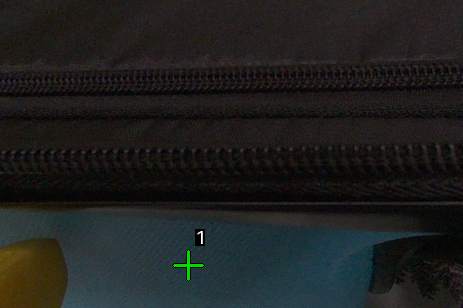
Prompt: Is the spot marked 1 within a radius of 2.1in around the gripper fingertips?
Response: Yes.

